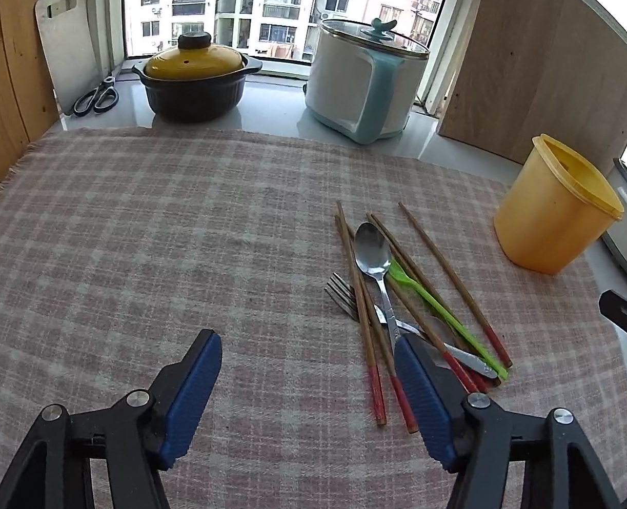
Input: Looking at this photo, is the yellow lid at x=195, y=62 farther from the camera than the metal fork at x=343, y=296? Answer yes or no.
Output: yes
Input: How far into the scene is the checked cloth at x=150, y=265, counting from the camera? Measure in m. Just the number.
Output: 0.253
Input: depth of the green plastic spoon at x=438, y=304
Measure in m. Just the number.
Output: 0.272
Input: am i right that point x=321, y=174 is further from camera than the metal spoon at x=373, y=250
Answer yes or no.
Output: yes
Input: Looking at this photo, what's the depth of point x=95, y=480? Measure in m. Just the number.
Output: 0.137
